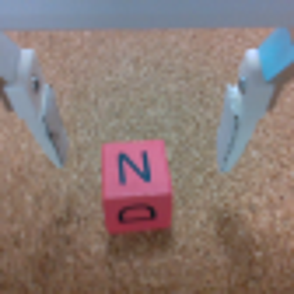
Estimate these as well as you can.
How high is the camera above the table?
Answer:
It's 18.7 cm up.
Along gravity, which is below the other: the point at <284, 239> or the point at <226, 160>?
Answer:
The point at <284, 239> is lower.
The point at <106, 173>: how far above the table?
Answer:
Its height is 3.5 cm.
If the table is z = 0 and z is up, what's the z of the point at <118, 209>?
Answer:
It's 2.6 cm up.
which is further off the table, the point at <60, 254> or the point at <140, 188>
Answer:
It's the point at <140, 188>.
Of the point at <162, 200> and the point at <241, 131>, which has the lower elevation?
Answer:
The point at <162, 200> is lower.
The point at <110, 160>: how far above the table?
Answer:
It's 3.5 cm up.
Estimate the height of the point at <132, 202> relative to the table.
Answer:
Its height is 3.0 cm.
